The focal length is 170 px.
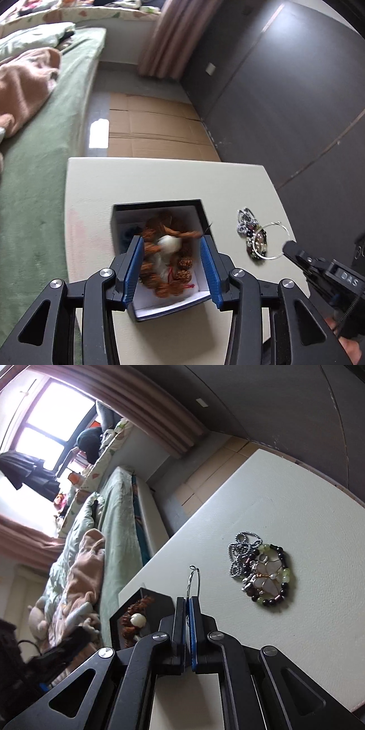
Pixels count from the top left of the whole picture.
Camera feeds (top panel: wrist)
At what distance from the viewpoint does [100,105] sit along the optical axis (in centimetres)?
94.6

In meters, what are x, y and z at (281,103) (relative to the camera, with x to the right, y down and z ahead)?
(0.476, -0.385, 0.665)

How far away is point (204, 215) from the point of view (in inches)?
7.66

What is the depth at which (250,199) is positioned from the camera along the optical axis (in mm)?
330

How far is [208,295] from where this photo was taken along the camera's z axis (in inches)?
5.85

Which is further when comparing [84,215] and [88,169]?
[88,169]

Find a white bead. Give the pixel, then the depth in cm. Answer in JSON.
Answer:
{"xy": [169, 247], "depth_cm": 17.0}

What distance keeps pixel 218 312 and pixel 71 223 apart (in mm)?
229

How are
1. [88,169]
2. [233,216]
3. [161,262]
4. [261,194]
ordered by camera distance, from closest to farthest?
[161,262]
[88,169]
[233,216]
[261,194]

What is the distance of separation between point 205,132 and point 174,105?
33.3 cm

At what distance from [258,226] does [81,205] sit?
0.296m

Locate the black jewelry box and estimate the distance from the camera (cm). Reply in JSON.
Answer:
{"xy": [158, 206], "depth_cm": 18.2}

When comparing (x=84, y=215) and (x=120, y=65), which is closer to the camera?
(x=84, y=215)

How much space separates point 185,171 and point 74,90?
13.40 inches

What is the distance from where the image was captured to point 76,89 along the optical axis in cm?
32.5

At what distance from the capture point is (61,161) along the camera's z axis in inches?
8.42

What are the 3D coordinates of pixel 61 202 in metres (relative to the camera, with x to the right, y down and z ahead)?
(-0.158, 0.023, 0.186)

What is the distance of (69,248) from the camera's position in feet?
0.512

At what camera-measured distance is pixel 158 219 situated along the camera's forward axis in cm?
18.9
